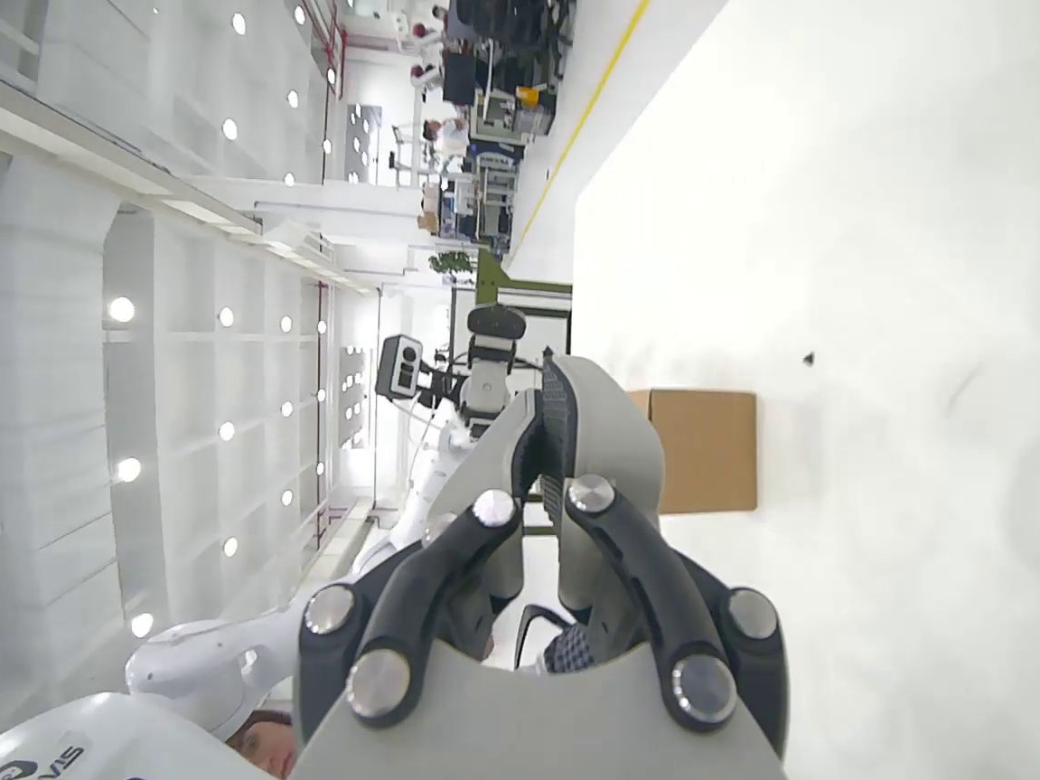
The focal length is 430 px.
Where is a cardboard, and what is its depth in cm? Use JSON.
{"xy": [707, 433], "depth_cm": 29.6}
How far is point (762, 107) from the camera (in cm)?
29.3
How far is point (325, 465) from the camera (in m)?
6.911
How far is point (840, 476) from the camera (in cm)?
22.8
